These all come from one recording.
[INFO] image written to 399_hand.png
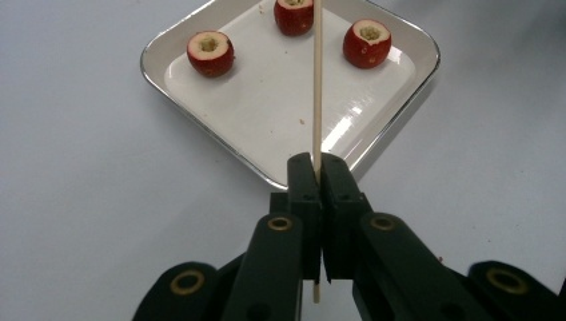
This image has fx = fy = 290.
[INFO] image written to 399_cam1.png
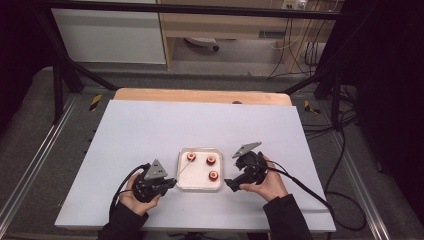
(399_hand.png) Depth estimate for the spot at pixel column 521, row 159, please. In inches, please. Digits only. 6.6
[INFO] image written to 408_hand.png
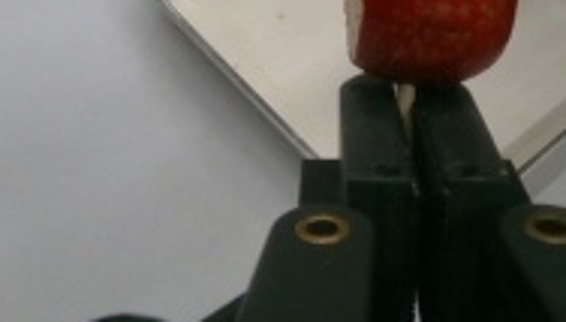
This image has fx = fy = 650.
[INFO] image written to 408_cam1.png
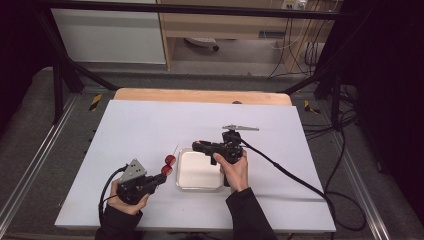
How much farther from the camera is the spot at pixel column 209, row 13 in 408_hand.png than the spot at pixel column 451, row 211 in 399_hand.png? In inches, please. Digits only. 3.1
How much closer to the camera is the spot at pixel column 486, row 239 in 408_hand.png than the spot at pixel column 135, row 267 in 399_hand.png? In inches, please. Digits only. 2.5
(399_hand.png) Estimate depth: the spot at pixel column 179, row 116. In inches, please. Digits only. 7.1
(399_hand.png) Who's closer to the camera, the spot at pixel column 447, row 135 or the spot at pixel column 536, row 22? spot at pixel column 447, row 135
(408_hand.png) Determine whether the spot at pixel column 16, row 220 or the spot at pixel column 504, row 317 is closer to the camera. spot at pixel column 504, row 317
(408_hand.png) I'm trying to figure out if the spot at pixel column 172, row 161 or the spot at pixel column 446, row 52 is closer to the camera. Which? spot at pixel column 446, row 52
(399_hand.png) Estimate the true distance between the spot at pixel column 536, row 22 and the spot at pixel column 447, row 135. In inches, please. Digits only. 5.6
